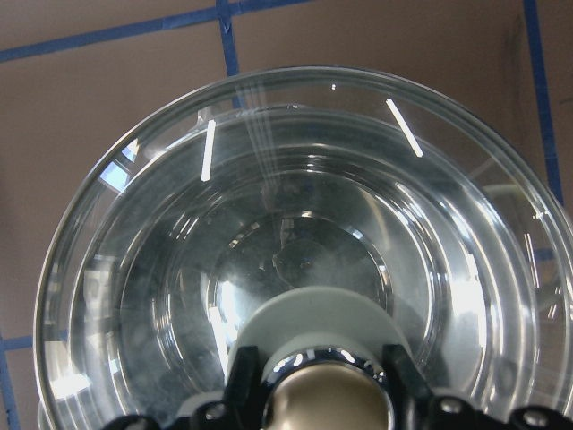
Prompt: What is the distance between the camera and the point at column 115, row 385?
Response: 0.216 metres

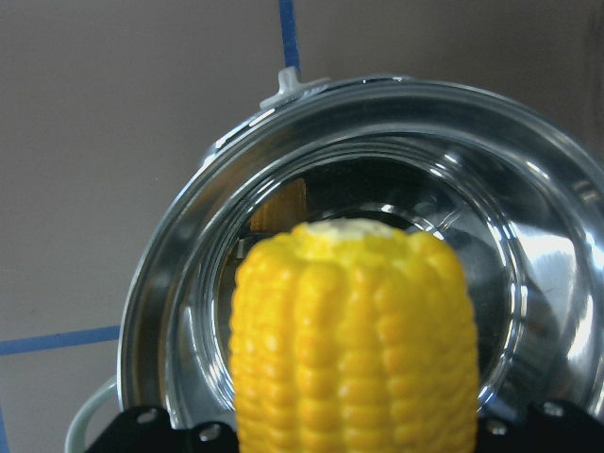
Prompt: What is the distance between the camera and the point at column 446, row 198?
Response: 0.263 metres

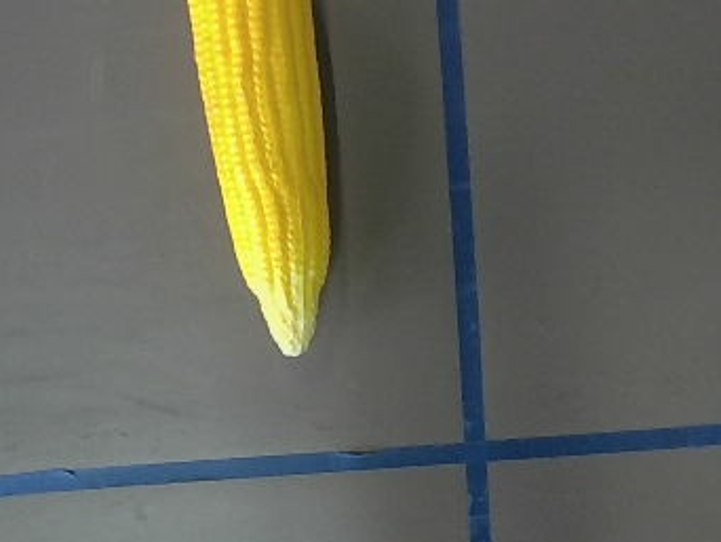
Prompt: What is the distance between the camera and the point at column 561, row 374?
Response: 0.454 metres

